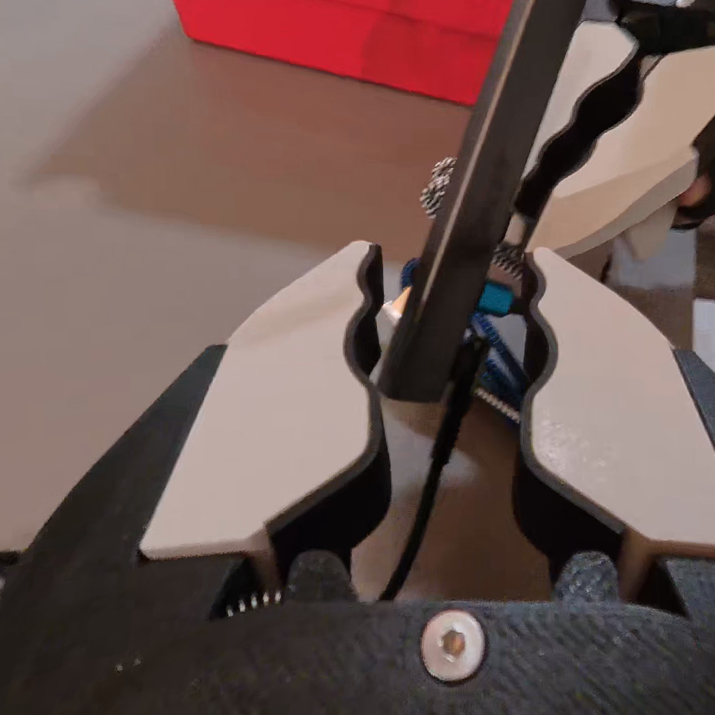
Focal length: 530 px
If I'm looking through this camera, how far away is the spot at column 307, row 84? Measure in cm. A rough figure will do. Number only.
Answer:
33
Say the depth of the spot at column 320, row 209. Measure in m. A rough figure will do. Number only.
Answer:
0.28
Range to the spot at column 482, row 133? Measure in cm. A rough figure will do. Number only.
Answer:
12
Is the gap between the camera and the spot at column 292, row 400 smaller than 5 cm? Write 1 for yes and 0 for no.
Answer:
0
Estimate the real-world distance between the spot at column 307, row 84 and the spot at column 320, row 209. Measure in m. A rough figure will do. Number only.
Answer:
0.11
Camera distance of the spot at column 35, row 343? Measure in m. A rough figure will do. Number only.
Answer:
0.24
